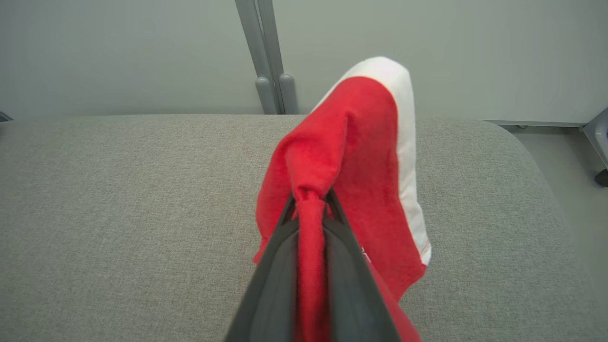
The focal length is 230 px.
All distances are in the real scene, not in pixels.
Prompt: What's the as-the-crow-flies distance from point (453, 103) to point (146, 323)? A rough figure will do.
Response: 77 cm.

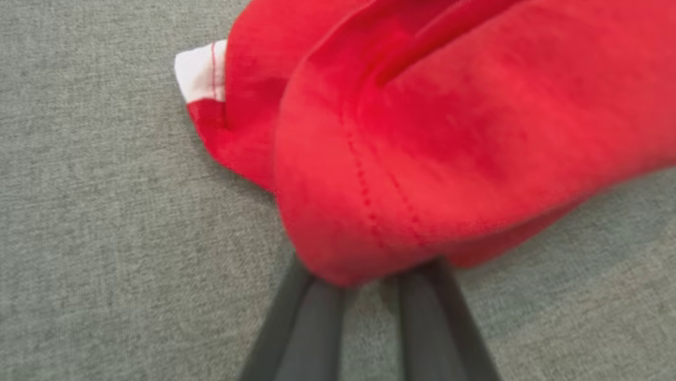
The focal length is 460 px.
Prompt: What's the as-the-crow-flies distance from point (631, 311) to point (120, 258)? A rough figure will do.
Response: 14 cm.

